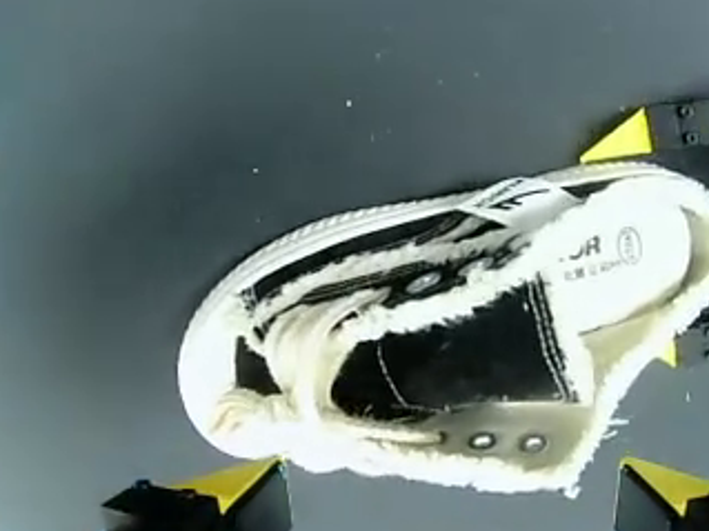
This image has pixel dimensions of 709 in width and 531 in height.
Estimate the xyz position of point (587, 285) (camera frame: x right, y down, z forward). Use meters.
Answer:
(0.102, 0.008, 0.188)

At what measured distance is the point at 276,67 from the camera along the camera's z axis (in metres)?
0.215

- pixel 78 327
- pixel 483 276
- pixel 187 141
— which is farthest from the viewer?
pixel 78 327

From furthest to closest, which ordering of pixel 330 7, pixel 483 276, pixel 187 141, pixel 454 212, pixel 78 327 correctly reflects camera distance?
pixel 78 327, pixel 187 141, pixel 330 7, pixel 454 212, pixel 483 276

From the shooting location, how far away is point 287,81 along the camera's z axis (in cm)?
21.5

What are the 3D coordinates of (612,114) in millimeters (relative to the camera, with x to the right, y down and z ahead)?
(120, -76, 193)

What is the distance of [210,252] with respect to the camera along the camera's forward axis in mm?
239

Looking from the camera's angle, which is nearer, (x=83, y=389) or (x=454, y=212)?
(x=454, y=212)

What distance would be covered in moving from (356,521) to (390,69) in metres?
0.256

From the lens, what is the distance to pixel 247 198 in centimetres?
23.0

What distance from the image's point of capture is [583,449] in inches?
4.95

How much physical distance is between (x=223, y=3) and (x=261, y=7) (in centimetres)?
2.3

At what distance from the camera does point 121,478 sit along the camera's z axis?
289 mm

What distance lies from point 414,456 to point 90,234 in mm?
223

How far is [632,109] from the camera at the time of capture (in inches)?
7.49

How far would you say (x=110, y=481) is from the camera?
0.292m

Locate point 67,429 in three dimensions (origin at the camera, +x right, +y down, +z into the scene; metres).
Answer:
(-0.221, 0.113, 0.289)

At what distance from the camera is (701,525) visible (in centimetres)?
5.5

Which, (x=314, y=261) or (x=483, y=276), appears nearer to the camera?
(x=483, y=276)

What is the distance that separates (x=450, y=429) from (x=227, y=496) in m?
0.091

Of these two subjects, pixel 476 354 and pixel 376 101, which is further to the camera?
pixel 376 101

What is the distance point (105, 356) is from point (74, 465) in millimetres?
119

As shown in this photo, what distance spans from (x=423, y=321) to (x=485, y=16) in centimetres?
15.3
